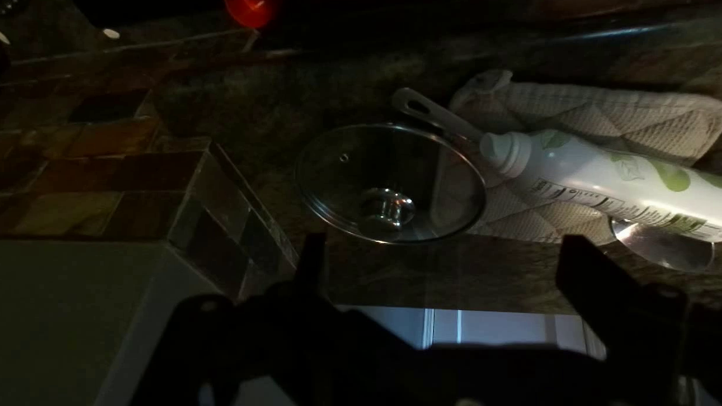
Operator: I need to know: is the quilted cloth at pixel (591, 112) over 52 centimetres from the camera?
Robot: No.
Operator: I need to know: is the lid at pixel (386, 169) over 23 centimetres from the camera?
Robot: Yes.
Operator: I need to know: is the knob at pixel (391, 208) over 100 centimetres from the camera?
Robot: No.
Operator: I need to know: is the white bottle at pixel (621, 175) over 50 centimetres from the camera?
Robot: No.
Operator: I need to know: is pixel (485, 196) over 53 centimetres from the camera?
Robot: No.
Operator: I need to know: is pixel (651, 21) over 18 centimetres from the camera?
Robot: Yes.
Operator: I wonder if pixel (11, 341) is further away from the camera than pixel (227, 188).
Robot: No.
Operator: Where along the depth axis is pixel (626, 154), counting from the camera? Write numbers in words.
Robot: Thirty-three centimetres.
